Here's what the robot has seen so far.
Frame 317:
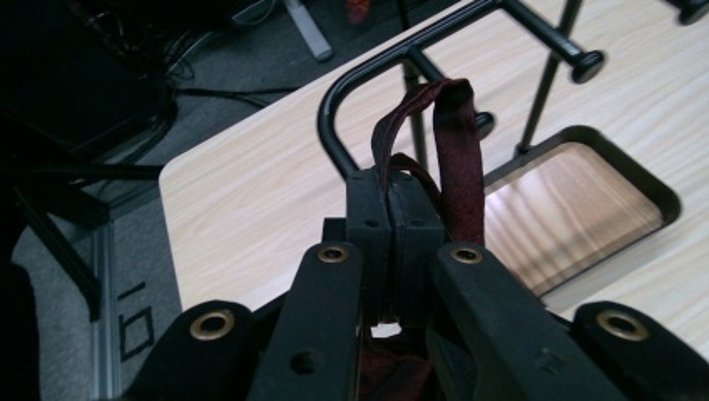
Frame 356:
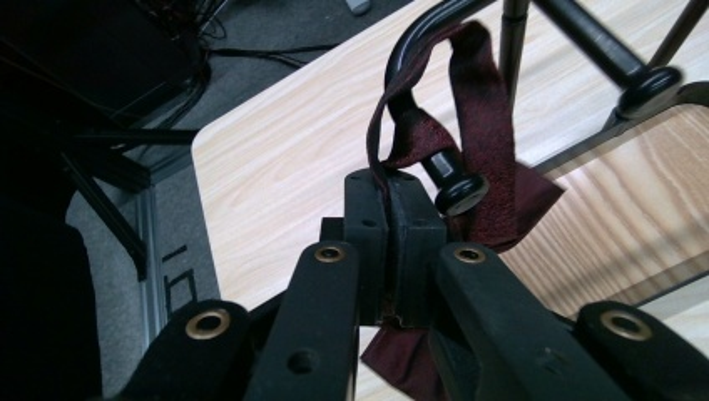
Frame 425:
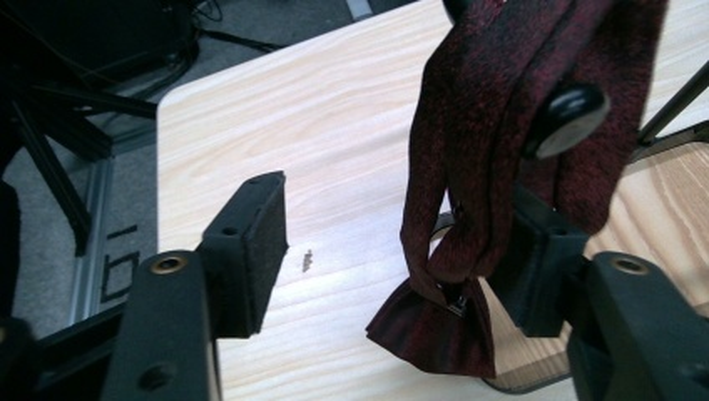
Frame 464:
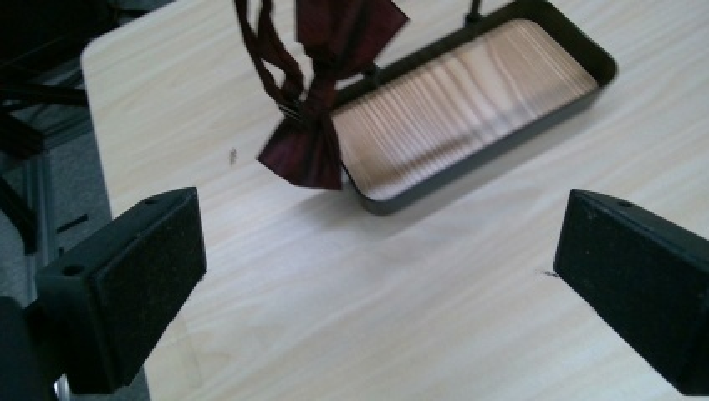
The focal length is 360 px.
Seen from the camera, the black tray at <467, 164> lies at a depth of 25 cm.
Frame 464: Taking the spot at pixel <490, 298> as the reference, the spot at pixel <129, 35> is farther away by 14 cm.
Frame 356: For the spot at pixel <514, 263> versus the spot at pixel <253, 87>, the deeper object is the spot at pixel <253, 87>.
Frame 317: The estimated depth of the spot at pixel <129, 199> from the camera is 125 cm.
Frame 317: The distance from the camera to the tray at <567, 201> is 28 cm.
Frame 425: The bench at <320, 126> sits 30 cm from the camera.
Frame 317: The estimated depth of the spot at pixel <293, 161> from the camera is 38 cm.
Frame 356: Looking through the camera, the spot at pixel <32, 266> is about 92 cm away.
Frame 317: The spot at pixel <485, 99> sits 36 cm from the camera.
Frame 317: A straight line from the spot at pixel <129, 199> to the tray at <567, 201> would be 135 cm long.
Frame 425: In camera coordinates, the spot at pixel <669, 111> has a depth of 19 cm.
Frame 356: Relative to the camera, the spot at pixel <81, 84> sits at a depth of 114 cm.
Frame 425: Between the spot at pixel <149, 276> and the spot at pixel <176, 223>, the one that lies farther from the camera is the spot at pixel <176, 223>.
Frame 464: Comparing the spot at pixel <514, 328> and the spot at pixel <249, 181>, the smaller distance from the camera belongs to the spot at pixel <514, 328>.
